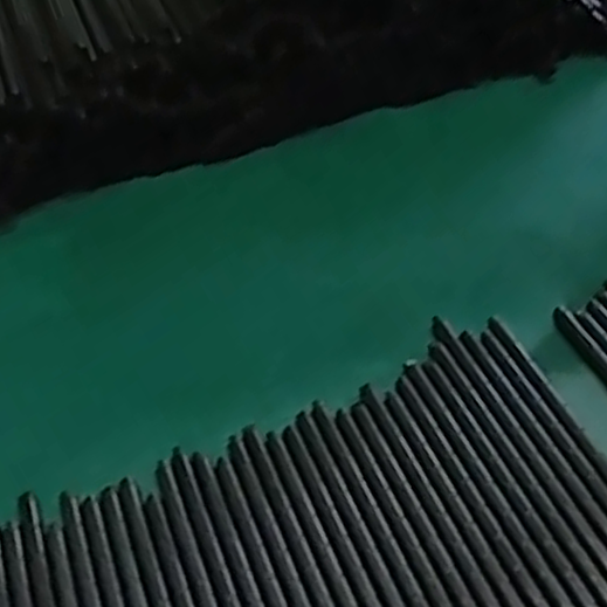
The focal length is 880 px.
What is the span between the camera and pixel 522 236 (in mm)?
496

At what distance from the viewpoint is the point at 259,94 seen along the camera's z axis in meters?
0.524

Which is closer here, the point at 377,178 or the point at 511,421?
the point at 511,421

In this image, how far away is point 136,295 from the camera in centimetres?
46.9

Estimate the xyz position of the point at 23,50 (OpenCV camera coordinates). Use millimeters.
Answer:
(-163, -148, 521)

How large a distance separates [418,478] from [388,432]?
0.086 feet

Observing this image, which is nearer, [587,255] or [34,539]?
[34,539]

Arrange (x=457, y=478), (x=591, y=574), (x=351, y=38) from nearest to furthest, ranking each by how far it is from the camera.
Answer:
(x=591, y=574) → (x=457, y=478) → (x=351, y=38)

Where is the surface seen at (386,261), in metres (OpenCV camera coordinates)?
(0.046, -0.023, 0.480)

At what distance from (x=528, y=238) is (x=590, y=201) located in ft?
0.158

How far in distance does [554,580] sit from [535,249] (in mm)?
200

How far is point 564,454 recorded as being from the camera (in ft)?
1.216

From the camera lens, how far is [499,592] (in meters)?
0.337

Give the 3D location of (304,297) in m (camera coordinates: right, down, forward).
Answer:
(0.001, -0.003, 0.444)

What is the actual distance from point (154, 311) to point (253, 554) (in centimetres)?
14.8

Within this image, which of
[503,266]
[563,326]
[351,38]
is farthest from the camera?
[351,38]

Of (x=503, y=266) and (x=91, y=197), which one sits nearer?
(x=503, y=266)

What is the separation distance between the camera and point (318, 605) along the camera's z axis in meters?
0.343

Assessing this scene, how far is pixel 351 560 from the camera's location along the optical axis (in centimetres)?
35.4

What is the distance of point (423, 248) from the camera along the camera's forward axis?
0.495 meters

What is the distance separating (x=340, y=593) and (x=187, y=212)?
241 mm

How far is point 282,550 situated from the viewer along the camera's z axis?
36.1cm

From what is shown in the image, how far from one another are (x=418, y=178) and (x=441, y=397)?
0.187 meters
